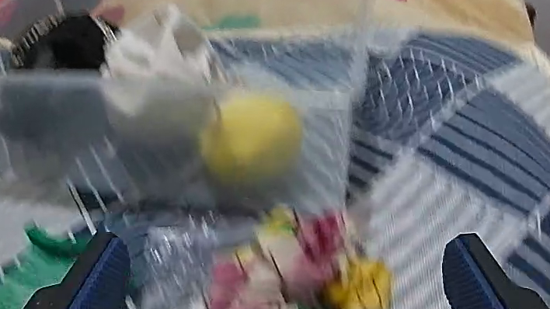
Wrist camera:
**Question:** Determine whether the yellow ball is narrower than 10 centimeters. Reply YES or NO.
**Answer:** YES

